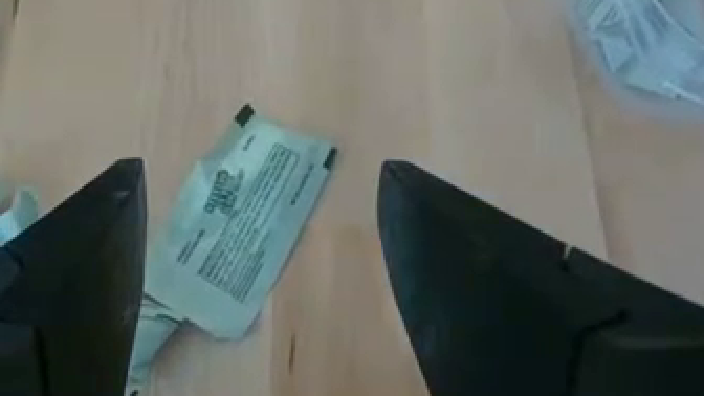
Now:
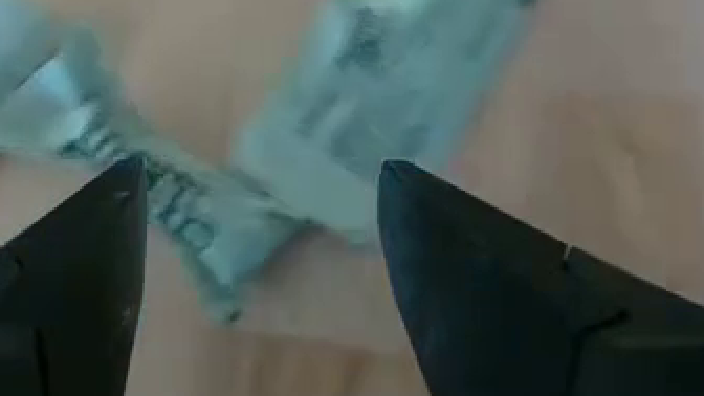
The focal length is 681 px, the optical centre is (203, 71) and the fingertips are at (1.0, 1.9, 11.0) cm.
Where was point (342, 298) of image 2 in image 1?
[212, 378]
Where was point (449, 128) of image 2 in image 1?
[277, 255]
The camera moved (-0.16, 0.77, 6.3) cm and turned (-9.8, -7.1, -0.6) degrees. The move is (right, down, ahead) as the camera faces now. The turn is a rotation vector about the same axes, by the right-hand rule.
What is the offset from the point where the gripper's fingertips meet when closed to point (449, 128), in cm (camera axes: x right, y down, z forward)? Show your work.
Match in image 1: (277, 255)
Lens distortion: small
With the camera's turn undone = (277, 255) rotated by (9.8, 7.1, 0.6) degrees = (359, 138)
Disparity in x = 359 - 449 = -90 px
Pixels from centre = 359 - 203 = 156 px
Depth = (focal length * move right - pixels from centre * move ahead) / disparity = (681 * (-0.16) - 156 * 6.3) / (-90) = (-108.96 - 982.8) / (-90) = -1091.76 / (-90) = 12.1 cm
Right of the camera = (x - centre x) * depth / focal length = (449 - 203) * 12.1 / 681 = 4.4 cm
Down from the camera = (y - centre y) * depth / focal length = (128 - 71) * 12.1 / 681 = 1.0 cm
From the fingertips = (right, down, depth) - fingertips = (4.4, 1.0, 12.1) - (1.0, 1.9, 11.0) = (3.4, -0.9, 1.1) cm
If I closed now, would that point be between the fingertips? maybe
